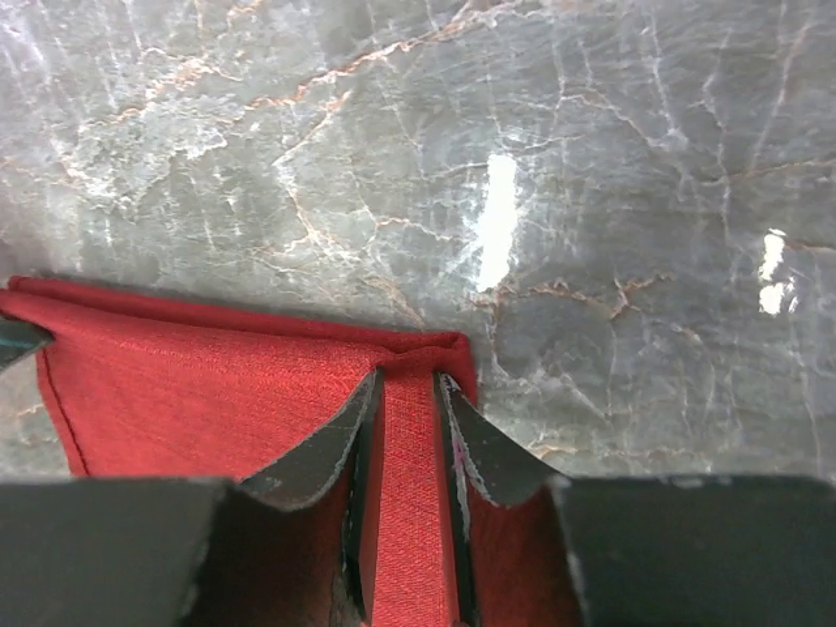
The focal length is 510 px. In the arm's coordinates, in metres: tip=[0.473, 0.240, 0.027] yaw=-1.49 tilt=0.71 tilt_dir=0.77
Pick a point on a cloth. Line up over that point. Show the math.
Cloth: at (158, 385)
Going straight down, the gripper lands at: (414, 381)
Gap right in the image ≈ -0.128 m
Gap up in the image ≈ -0.033 m
Image right, in the arm's axes = (cos(yaw), sin(yaw)) = (cos(-1.49), sin(-1.49)) = (0.081, -0.997)
Image up, in the arm's axes = (-sin(yaw), cos(yaw)) = (0.997, 0.081)
Move = gap right × image right + gap up × image up = -0.128 × (0.081, -0.997) + (-0.033) × (0.997, 0.081) = (-0.043, 0.125) m
New position = tip + move = (0.473, 0.240) + (-0.043, 0.125) = (0.430, 0.365) m
Distance to move = √((-0.043)² + 0.125²) = 0.132 m
Lined up to begin with (within 0.02 m)? 0.132 ≥ 0.02, so no
